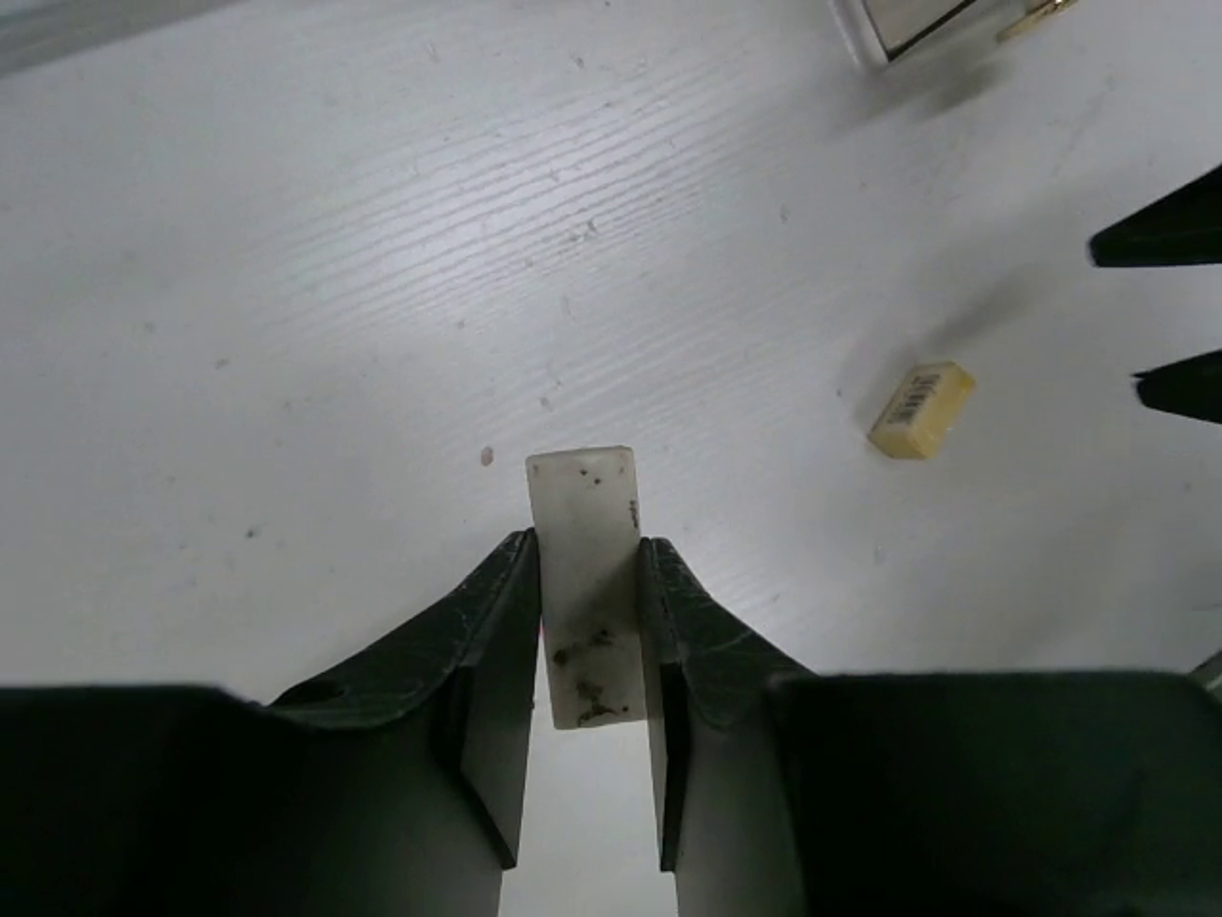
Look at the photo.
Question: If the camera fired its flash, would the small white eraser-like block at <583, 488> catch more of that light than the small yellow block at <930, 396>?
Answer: yes

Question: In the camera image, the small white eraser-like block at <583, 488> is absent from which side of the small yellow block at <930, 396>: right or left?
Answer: right

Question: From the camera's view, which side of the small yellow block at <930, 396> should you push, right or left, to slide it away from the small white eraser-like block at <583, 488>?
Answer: left

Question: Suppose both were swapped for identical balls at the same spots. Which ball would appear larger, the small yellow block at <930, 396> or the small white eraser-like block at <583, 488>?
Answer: the small white eraser-like block

